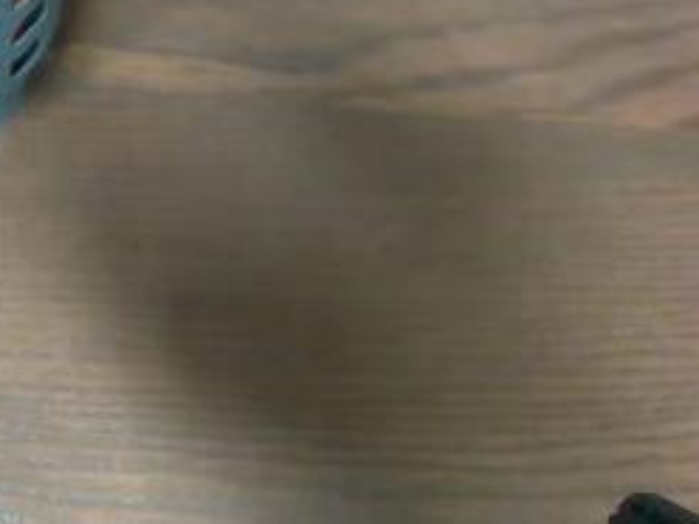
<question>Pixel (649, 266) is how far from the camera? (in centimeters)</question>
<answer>The camera is 38 cm from pixel (649, 266).</answer>
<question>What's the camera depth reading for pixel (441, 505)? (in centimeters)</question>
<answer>Close to 33 cm.</answer>
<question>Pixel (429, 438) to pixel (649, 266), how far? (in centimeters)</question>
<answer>Approximately 11 cm.</answer>
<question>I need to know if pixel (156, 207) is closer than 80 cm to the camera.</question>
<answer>Yes</answer>
